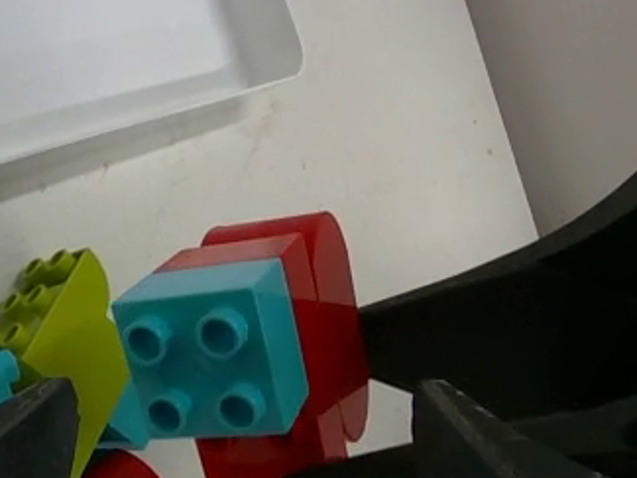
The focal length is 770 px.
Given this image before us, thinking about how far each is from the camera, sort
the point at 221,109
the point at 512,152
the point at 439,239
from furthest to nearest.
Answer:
the point at 512,152 > the point at 439,239 > the point at 221,109

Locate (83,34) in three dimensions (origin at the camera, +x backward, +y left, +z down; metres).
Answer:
(-0.317, 0.096, -0.083)

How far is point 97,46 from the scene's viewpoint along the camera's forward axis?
0.322 m

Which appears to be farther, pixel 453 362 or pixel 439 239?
pixel 439 239

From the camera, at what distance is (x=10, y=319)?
0.258 metres

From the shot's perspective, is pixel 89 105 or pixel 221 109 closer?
pixel 89 105

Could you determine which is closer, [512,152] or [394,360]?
[394,360]

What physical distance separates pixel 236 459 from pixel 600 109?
1.821 ft

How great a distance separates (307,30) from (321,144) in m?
0.067

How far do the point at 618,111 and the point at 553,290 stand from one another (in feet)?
1.559

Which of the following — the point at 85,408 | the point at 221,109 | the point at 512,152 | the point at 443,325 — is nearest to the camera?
the point at 443,325

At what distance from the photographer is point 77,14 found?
1.039 feet

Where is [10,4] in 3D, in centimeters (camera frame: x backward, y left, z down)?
(-29.2, 11.6, -8.8)

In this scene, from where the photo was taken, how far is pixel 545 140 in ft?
2.214

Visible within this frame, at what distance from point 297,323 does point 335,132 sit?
0.971 ft

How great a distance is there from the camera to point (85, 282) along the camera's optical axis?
259 millimetres

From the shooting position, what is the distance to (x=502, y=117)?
2.254 ft

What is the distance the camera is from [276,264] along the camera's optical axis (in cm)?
15.9

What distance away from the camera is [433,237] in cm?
52.1

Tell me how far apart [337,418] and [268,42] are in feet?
0.801

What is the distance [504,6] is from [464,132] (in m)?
0.137

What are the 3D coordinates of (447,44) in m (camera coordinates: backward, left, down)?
(-0.592, -0.095, -0.143)

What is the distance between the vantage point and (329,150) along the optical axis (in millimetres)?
445
